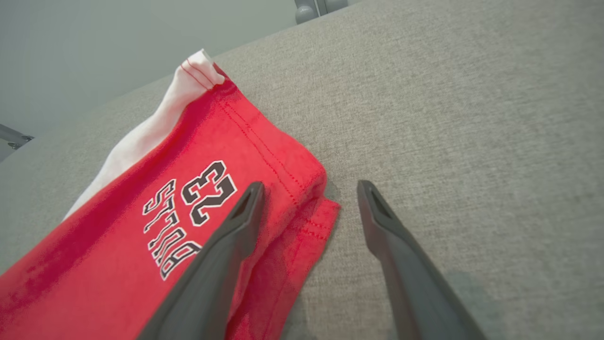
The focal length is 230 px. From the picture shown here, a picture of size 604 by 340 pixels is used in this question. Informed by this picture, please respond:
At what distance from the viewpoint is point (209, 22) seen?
46.9cm

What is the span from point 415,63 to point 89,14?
24.33 inches

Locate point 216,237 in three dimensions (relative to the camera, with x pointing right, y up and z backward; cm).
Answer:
(-2.8, -2.3, -7.7)

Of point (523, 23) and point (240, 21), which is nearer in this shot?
point (523, 23)

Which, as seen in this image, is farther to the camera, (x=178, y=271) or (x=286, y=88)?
(x=286, y=88)

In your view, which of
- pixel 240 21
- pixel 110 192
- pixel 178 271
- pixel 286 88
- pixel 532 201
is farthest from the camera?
pixel 240 21

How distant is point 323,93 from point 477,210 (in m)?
0.111

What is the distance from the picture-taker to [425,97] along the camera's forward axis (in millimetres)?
130

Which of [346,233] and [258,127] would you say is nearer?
[346,233]

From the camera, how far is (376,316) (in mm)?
93

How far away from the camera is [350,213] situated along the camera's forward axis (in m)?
0.115

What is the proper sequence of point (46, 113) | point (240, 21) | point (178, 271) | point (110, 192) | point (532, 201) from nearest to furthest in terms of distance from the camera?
1. point (532, 201)
2. point (178, 271)
3. point (110, 192)
4. point (240, 21)
5. point (46, 113)

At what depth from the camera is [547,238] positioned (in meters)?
0.086

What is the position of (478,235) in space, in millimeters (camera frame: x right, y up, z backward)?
(72, -27, -94)

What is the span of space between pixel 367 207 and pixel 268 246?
0.049m

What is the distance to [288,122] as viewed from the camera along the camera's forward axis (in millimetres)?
157

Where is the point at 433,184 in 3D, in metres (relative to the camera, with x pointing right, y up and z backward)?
(0.061, -0.007, -0.108)

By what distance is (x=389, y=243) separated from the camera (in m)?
0.074

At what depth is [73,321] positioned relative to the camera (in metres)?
0.122

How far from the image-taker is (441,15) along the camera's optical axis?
0.159 meters

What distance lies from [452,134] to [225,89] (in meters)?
0.144

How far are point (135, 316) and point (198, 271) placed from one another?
0.264ft

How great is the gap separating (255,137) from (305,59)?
90mm
